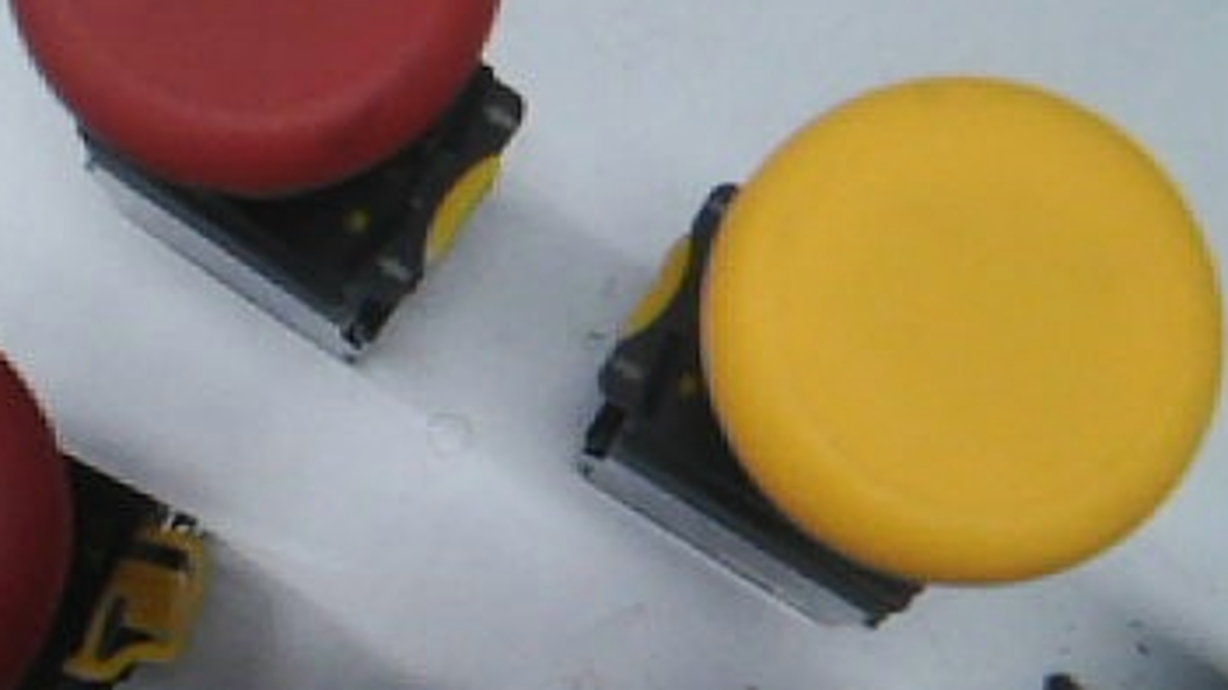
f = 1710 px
the yellow button at (960,309) breadth: 4 cm
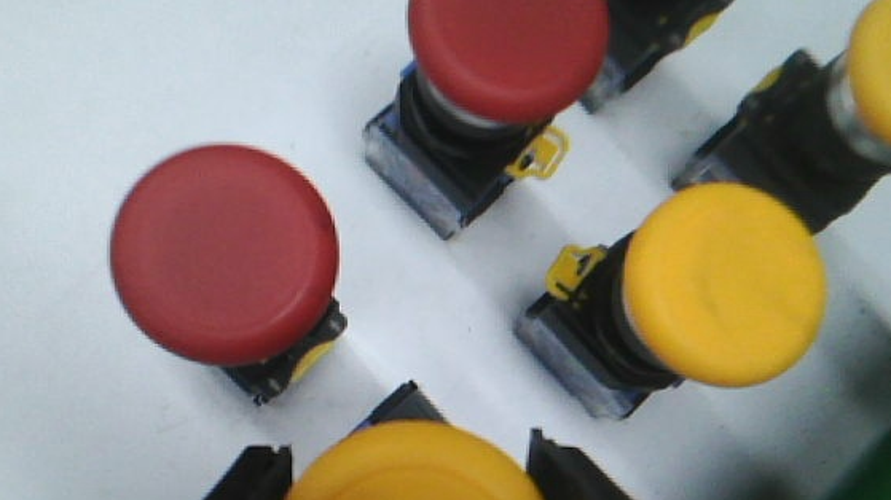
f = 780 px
the red button at (225,239) breadth: 4 cm
